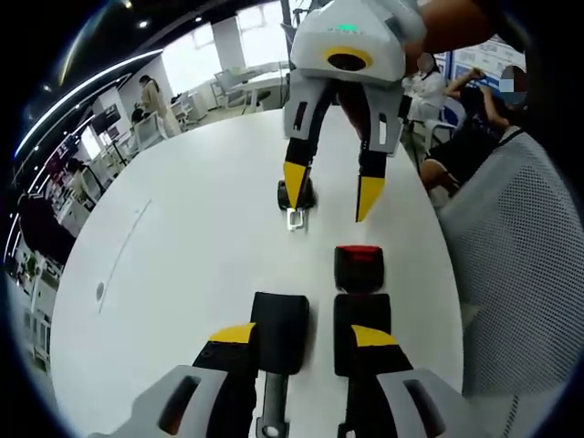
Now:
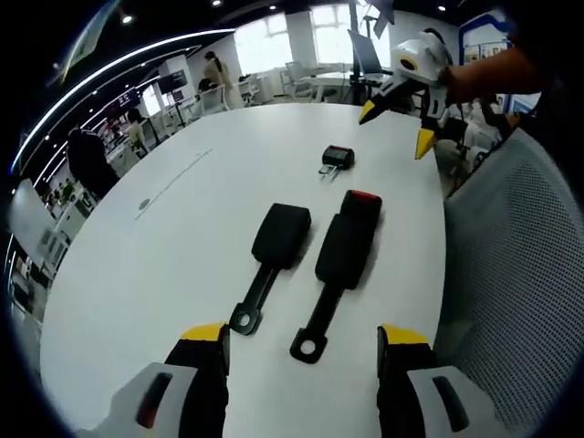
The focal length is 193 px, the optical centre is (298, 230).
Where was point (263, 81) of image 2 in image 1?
[195, 98]
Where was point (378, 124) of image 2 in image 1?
[334, 126]
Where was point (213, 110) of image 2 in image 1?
[149, 141]
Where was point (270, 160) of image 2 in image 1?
[221, 210]
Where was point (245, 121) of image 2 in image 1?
[183, 153]
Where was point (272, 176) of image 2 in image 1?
[231, 237]
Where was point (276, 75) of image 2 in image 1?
[207, 88]
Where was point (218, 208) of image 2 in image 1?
[180, 300]
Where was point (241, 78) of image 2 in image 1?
[173, 100]
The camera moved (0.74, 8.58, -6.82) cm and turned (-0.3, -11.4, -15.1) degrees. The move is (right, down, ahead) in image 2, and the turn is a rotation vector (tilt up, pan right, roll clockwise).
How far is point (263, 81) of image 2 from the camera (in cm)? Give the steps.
Match in image 1: (195, 98)
Lens distortion: too large to triangulate
Depth by eye ~ 317.8 cm
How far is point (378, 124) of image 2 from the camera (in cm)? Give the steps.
Match in image 1: (334, 126)
Lens distortion: too large to triangulate
Depth by eye ~ 45.9 cm
